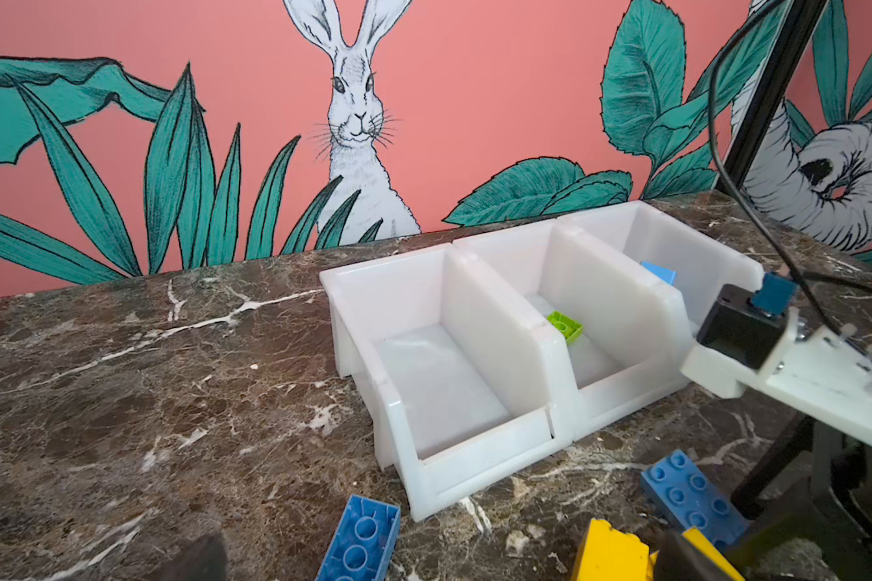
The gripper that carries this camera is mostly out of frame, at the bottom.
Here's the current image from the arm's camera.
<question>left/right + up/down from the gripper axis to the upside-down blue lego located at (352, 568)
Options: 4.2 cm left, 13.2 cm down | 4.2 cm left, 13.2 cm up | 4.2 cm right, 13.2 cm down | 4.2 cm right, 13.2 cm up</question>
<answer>4.2 cm left, 13.2 cm down</answer>
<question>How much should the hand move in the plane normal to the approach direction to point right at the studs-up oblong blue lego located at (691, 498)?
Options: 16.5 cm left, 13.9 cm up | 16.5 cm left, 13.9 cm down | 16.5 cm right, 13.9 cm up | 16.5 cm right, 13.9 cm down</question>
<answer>16.5 cm right, 13.9 cm down</answer>
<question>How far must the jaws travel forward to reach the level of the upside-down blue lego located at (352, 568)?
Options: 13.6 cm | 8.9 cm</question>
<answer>8.9 cm</answer>
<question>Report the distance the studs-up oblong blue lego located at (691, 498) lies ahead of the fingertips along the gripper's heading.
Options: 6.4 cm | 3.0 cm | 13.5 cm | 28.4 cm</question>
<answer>13.5 cm</answer>
